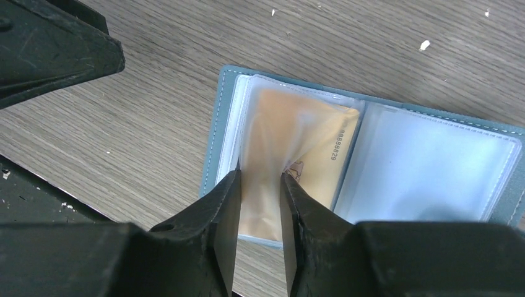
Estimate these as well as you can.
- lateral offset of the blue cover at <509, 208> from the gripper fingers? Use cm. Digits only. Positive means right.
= 13.4
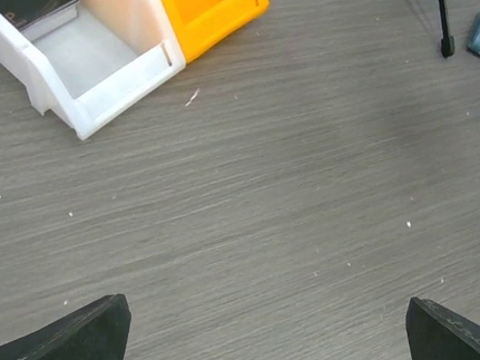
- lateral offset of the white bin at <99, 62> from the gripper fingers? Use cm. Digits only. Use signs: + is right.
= -15.7
